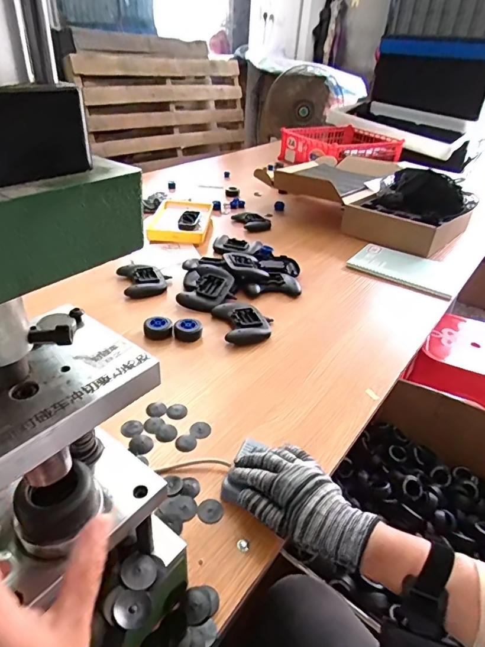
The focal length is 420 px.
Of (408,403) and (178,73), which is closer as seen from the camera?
(408,403)

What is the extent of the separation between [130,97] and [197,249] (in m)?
1.81

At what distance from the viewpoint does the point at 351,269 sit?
3.855 ft

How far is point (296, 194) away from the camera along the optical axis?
166.3 centimetres

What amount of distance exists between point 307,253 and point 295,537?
1.00m

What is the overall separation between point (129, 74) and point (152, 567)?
2703mm

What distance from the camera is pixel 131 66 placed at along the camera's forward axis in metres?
2.41

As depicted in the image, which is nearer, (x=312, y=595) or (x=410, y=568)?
(x=410, y=568)

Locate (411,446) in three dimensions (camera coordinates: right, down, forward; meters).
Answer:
(0.444, 0.323, 1.109)

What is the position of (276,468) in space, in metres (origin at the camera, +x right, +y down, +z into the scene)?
(0.039, 0.165, 0.481)

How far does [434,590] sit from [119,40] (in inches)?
108.39

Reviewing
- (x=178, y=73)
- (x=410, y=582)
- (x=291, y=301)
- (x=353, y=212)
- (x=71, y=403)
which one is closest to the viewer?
(x=71, y=403)

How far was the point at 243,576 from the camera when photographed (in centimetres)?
44.2

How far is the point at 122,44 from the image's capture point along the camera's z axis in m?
2.33

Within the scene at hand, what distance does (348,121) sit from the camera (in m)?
2.46

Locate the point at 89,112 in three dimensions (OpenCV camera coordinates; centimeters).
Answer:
(-85.7, -118.1, 236.4)

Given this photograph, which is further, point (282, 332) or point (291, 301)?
point (291, 301)

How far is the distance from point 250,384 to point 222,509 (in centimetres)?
25.2

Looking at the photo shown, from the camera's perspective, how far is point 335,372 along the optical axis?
770mm

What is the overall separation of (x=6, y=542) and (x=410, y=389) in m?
1.05

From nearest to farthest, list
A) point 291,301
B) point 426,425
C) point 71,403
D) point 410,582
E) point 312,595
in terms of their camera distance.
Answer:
1. point 71,403
2. point 410,582
3. point 312,595
4. point 291,301
5. point 426,425

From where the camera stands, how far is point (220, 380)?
71.2 centimetres

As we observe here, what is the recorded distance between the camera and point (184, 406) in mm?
651
